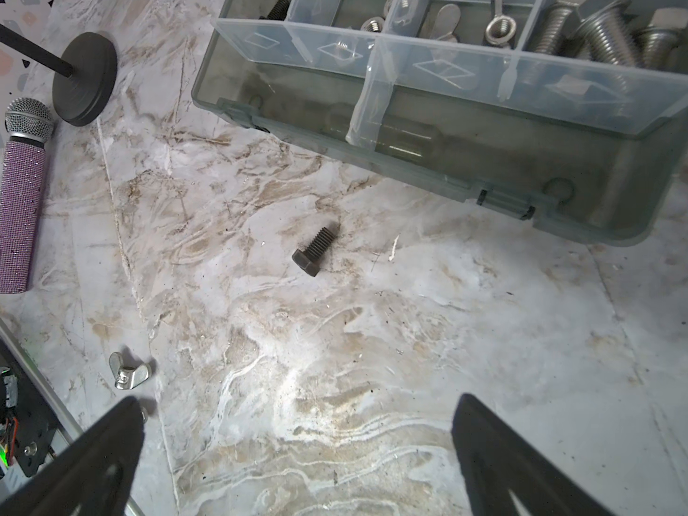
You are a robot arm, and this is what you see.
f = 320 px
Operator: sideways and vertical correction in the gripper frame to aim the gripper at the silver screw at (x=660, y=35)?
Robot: The gripper should go 18.4 cm right and 10.0 cm up.
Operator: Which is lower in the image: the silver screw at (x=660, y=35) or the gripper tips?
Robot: In the image, the gripper tips appear lower than the silver screw at (x=660, y=35).
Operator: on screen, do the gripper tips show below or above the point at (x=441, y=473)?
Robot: The gripper tips appear above the point at (x=441, y=473) in the camera image.
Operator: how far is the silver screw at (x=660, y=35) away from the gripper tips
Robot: Close to 24.4 cm.
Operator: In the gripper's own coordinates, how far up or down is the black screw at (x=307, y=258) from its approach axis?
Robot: The up/down offset of the black screw at (x=307, y=258) from the tool axis, in gripper coordinates, is 3.3 cm down.
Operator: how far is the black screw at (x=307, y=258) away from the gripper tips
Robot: Close to 14.2 cm.
